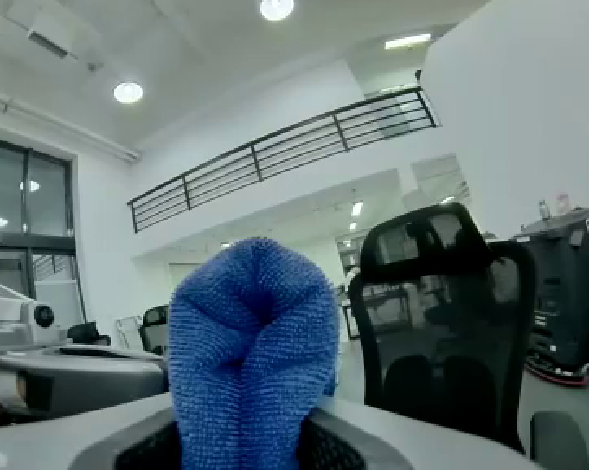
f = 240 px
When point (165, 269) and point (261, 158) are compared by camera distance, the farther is point (165, 269).
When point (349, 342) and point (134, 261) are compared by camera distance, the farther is point (134, 261).
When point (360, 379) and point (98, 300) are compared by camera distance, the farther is point (98, 300).
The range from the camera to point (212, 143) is 4.7 m.
